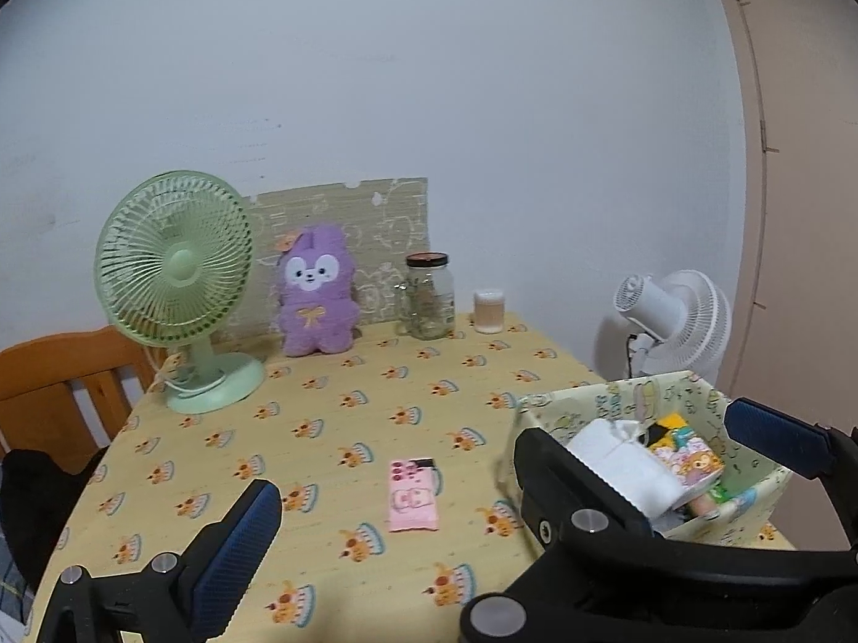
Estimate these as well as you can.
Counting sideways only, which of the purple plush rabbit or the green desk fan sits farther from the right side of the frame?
the green desk fan
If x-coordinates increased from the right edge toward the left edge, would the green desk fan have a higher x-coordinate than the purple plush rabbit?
yes
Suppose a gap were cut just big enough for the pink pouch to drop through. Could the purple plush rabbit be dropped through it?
no
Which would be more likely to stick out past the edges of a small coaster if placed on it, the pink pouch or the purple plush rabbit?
the purple plush rabbit
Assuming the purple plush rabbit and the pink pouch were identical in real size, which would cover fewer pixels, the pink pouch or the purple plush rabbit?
the purple plush rabbit
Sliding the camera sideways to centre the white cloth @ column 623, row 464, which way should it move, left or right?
right
